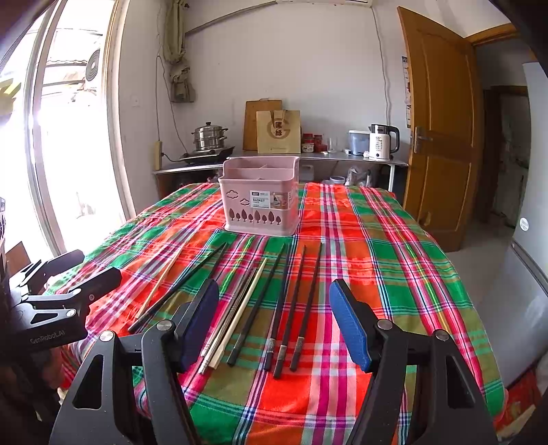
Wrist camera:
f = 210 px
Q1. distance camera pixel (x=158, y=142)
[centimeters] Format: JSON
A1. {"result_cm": 136.5}

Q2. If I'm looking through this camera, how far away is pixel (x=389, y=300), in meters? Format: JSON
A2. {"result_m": 0.234}

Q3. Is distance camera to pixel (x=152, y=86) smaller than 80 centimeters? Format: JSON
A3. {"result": false}

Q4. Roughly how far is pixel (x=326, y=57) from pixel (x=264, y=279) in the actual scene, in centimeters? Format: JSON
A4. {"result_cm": 181.3}

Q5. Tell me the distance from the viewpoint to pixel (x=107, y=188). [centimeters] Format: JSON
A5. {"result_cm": 121.4}

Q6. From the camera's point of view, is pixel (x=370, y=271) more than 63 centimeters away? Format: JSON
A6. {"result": false}

